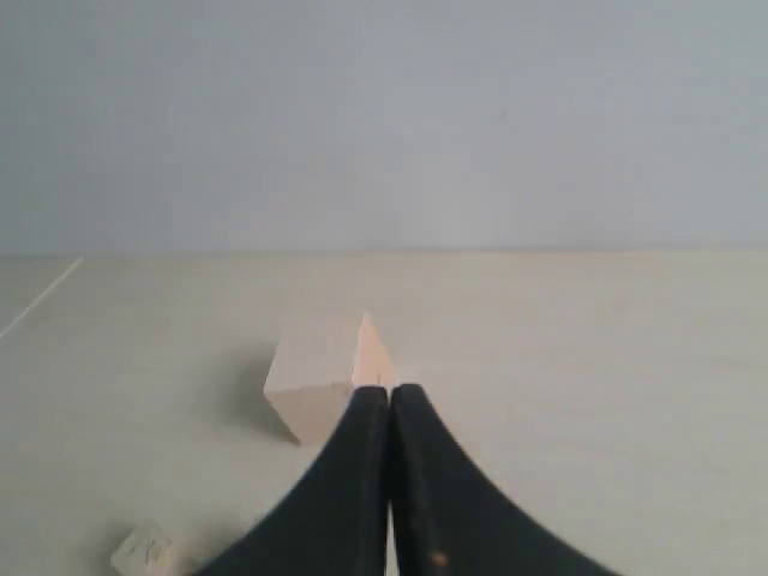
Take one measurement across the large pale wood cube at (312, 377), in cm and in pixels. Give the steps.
Actual span ≈ 11.6 cm
Opposite edges: (274, 406), (375, 332)
Span in the image = √((375 - 274)² + (406 - 332)²) = 125 px
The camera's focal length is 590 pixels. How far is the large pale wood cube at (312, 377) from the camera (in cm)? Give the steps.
Depth = focal length · actual span / span in the image = 590 · 11.6 / 125 = 54.8 cm
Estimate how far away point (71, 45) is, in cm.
66.7
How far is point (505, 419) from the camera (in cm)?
50.3
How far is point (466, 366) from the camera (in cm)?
56.5
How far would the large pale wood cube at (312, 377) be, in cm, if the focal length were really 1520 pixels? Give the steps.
Depth = focal length · actual span / span in the image = 1520 · 11.6 / 125 = 141.1 cm
